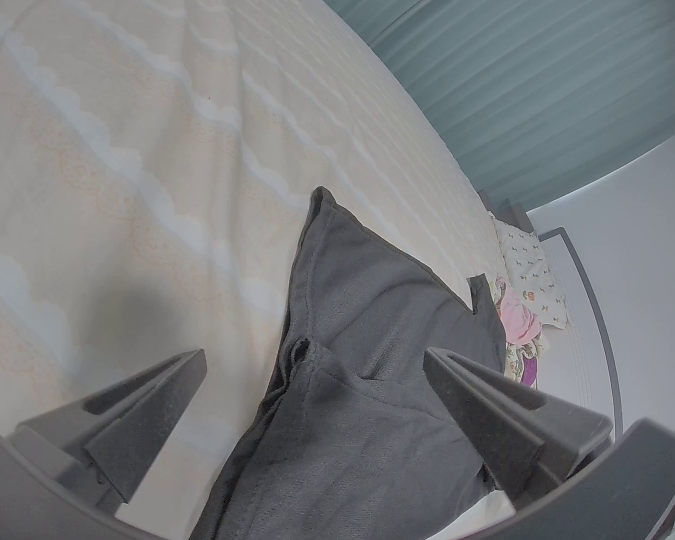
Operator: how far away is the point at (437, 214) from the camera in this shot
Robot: 44.8 centimetres.
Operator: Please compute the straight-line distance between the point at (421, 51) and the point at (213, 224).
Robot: 156.5 centimetres.
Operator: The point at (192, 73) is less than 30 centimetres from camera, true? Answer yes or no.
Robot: Yes.
